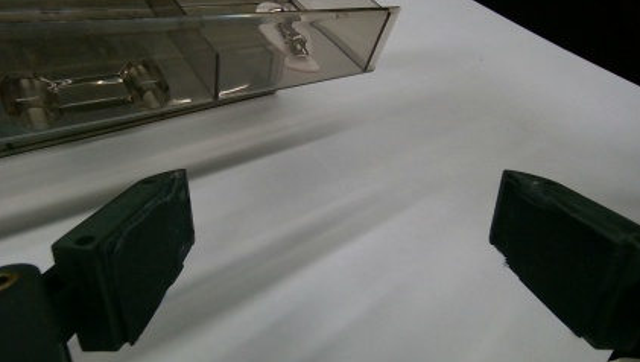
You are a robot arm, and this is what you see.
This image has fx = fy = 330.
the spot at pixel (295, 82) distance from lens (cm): 13.4
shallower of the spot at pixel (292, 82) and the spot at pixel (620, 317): spot at pixel (620, 317)
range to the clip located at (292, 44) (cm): 11.8
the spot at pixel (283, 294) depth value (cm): 14.2
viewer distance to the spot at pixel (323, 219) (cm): 17.3
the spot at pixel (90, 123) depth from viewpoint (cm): 8.5
